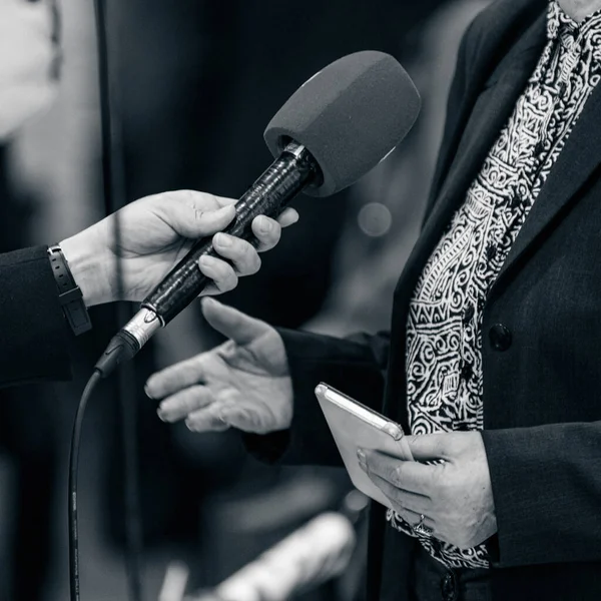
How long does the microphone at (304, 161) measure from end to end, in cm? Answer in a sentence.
It measures roughly 31.5cm.
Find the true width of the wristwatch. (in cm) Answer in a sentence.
That'd be about 1.8cm.
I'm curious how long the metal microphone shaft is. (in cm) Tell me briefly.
Probably 21.3cm.
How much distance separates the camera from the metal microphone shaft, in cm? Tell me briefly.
Close to 89.8cm.
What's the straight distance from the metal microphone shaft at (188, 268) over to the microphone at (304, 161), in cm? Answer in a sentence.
My estimate is 11.7cm.
